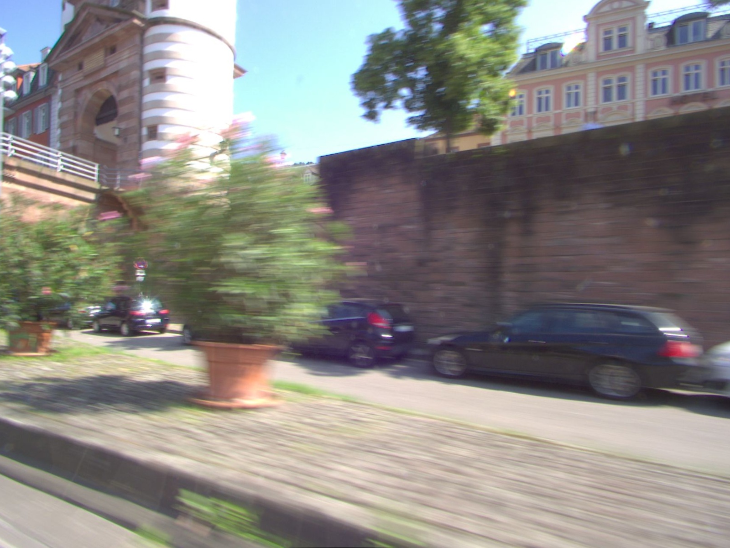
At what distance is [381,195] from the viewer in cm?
1308

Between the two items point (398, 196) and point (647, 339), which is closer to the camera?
point (647, 339)

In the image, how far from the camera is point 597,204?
10.2m

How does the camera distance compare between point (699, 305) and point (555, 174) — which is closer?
point (699, 305)

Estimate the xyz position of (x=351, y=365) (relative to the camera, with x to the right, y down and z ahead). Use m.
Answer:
(-0.33, 2.02, 10.23)

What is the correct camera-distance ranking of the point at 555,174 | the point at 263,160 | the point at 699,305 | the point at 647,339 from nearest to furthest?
the point at 263,160 → the point at 647,339 → the point at 699,305 → the point at 555,174

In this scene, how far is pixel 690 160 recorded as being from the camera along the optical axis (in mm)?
9373

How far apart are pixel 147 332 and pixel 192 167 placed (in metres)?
16.0

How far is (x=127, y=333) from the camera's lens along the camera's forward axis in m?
16.4

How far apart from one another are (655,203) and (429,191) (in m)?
5.07

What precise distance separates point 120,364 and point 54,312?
199 cm

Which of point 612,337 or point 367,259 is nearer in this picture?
point 612,337

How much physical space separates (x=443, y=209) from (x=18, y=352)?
31.8 feet

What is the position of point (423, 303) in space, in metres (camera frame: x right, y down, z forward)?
(1.57, 0.78, 12.21)

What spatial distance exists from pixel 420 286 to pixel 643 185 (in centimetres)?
542

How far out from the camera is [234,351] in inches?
164

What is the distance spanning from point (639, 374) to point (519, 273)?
4270 millimetres

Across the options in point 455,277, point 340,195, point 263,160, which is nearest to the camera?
point 263,160

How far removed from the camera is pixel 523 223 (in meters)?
11.0

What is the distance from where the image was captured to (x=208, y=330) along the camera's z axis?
4.34 m

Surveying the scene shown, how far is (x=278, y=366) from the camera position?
33.2 ft

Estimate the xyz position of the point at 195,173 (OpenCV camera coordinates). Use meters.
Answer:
(-1.70, -0.97, 4.44)

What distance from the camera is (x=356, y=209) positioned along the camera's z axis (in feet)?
44.3
